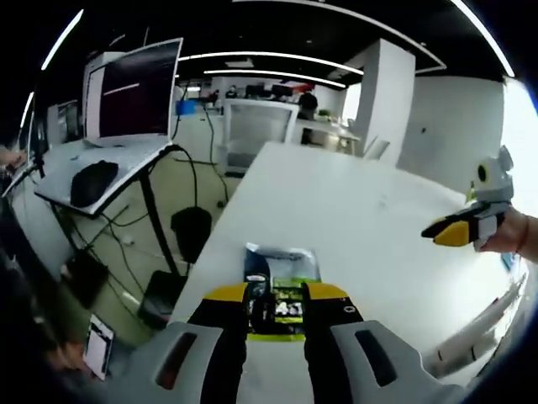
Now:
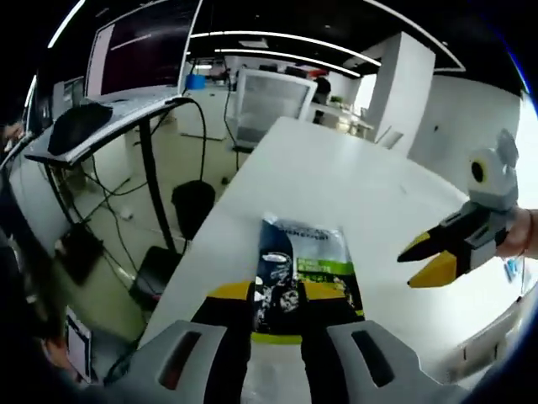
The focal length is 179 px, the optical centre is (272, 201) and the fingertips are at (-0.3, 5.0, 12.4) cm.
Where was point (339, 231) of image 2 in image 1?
[311, 252]
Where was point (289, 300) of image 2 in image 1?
[267, 309]
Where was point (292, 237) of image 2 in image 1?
[270, 261]
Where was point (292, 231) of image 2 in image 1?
[270, 255]
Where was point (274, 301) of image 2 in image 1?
[256, 310]
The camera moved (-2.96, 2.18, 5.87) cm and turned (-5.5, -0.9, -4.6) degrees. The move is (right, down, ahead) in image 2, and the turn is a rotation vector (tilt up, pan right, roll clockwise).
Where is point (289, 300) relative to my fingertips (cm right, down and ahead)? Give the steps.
Same point in image 1: (267, 309)
Lens distortion: too large to triangulate
Estimated depth ≈ 14.9 cm
Right of the camera ≈ 1.6 cm
Down from the camera ≈ 9.2 cm
Offset = (right, down, depth) - fingertips = (1.6, 9.2, 14.9) - (-0.3, 5.0, 12.4) = (1.9, 4.2, 2.5) cm
If I closed now, would that point be between the fingertips? no
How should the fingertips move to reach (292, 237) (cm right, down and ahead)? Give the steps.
Same point in image 1: (270, 261)
Lens distortion: small
Without the rotation = (270, 261) rotated by (5.5, 0.9, 4.6) degrees = (269, 242)
Disparity in x = 269 - 292 = -23 px
Pixels from centre = 269 - 272 = -3 px
Depth = (focal length · move right - pixels from centre · move ahead) / disparity = (179 · (-2.96) - (-3) · 5.87) / (-23) = (-529.84 - (-17.61)) / (-23) = -512.23 / (-23) = 22.3 cm
Right of the camera ≈ 2.6 cm
Down from the camera ≈ 4.6 cm
Offset = (right, down, depth) - fingertips = (2.6, 4.6, 22.3) - (-0.3, 5.0, 12.4) = (2.9, -0.4, 9.9) cm
If I closed now, would that point be between the fingertips? no
